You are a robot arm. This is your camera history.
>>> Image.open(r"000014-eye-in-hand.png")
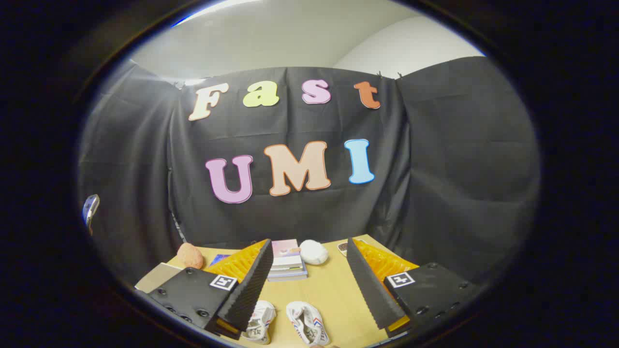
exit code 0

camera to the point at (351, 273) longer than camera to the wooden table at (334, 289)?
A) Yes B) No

A

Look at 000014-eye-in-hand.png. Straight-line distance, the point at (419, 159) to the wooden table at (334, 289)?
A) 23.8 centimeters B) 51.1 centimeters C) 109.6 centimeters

C

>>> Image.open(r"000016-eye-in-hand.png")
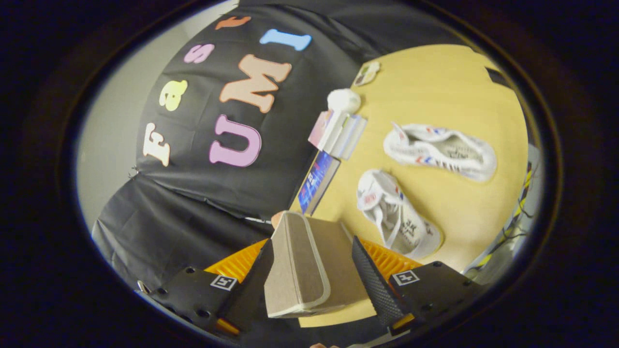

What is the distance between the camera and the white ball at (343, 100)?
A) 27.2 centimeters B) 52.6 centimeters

B

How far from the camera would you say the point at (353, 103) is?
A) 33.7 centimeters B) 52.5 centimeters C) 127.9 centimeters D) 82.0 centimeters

B

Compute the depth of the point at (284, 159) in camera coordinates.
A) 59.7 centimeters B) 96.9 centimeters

B

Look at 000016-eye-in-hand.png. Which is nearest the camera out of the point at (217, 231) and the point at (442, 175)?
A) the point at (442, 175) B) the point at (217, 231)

A

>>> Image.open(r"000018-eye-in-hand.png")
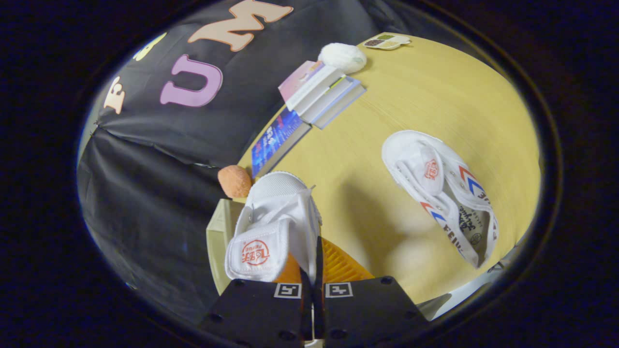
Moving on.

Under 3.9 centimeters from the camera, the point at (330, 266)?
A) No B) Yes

A

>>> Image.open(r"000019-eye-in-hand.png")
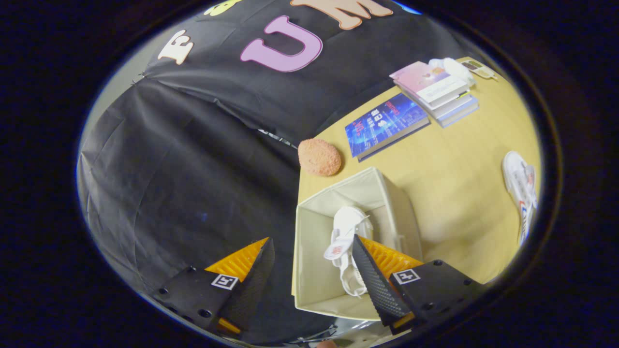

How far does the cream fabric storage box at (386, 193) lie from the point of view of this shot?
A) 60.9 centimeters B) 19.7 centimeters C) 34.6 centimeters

B

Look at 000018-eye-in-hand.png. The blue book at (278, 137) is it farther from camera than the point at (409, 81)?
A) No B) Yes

B

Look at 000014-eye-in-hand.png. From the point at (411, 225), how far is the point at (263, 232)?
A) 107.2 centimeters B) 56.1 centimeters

A

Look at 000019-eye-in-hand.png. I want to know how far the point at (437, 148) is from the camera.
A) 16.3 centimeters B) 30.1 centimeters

B

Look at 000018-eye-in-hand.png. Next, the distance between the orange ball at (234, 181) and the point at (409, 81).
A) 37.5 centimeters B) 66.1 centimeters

B

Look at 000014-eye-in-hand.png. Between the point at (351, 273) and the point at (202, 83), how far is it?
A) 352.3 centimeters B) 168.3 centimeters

B

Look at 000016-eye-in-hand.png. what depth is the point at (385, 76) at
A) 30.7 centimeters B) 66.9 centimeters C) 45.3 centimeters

C

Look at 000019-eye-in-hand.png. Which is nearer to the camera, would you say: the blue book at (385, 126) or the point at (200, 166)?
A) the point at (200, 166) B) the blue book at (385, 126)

B

